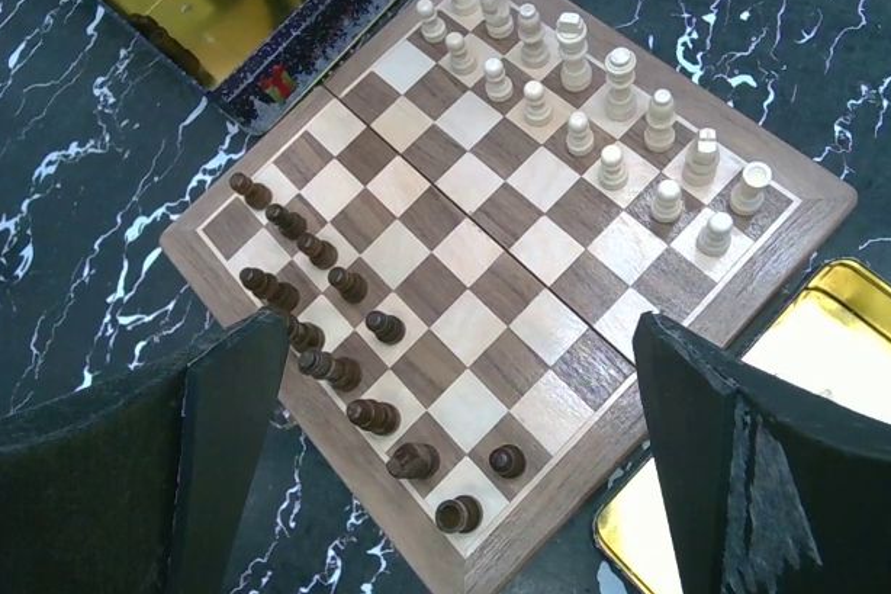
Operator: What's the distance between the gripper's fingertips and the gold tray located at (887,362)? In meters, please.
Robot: 0.256 m
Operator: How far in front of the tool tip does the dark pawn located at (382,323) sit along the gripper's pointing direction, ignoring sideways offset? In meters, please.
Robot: 0.097 m
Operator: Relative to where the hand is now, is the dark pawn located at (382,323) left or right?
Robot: left
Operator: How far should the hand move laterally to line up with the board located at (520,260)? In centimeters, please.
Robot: right by 2.6 cm
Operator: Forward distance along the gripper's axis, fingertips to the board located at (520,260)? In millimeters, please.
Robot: 130 mm
